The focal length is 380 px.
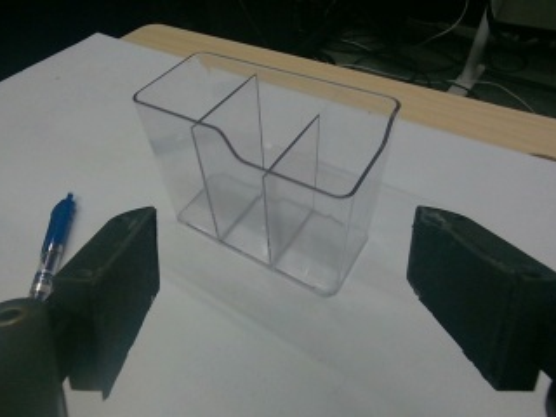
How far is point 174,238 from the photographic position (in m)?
0.259

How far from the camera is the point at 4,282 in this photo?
23.6 centimetres

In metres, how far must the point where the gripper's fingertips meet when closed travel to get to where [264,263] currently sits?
0.132

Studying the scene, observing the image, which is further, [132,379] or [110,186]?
[110,186]

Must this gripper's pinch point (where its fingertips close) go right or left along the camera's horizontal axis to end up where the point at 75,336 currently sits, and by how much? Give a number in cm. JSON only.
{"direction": "left", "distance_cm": 3.5}

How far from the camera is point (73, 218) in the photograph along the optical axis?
27.4 cm

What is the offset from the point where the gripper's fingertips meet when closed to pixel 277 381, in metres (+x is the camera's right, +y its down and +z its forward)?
(-0.001, 0.081, 0.082)

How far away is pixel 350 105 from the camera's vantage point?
0.632 feet

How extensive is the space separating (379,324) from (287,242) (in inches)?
2.73

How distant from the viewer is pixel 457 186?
28.5 centimetres

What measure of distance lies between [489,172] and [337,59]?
1473 mm

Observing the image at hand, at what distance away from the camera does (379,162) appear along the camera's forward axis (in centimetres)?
18.0

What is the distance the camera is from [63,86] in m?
0.408

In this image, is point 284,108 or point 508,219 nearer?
point 284,108

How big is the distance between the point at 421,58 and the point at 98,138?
159.3 cm

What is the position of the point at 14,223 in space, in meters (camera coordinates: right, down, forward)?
(-0.201, 0.011, 0.271)

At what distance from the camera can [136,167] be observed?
0.311m

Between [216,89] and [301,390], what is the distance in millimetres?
180

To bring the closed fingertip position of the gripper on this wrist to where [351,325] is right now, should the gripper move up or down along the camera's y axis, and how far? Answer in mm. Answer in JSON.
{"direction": "down", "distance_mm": 57}

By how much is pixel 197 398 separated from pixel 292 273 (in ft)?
0.286

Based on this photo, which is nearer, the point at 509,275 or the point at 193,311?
the point at 509,275

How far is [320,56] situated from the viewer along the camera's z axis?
5.432 feet

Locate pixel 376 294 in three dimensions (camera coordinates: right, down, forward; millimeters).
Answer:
(57, 51, 228)

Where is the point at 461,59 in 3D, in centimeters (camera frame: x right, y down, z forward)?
(74.5, -60.8, 159.6)

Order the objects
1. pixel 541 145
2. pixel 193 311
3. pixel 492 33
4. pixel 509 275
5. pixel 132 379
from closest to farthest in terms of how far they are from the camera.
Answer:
pixel 509 275 → pixel 132 379 → pixel 193 311 → pixel 541 145 → pixel 492 33

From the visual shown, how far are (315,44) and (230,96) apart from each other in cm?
157.9

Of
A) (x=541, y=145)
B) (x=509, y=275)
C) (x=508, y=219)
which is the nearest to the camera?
(x=509, y=275)
